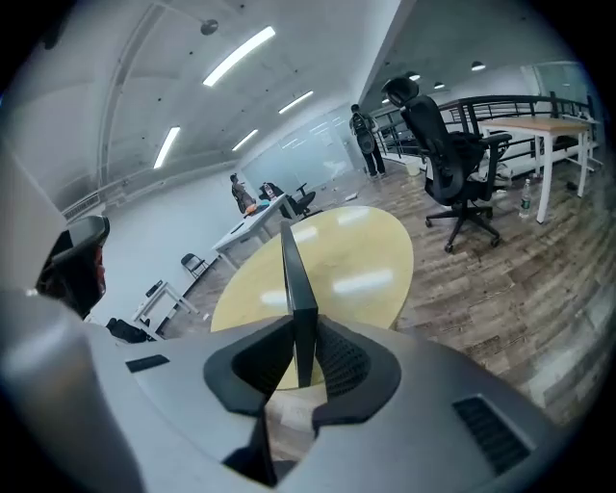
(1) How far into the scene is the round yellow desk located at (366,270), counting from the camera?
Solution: 26 centimeters
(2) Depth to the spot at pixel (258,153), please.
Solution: 525 centimeters
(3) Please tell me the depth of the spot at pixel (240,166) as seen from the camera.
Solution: 565 centimeters
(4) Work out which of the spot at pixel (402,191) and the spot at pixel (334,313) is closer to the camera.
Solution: the spot at pixel (334,313)
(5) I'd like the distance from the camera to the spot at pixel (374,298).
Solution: 20 centimeters
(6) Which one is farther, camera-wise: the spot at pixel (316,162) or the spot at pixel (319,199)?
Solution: the spot at pixel (316,162)
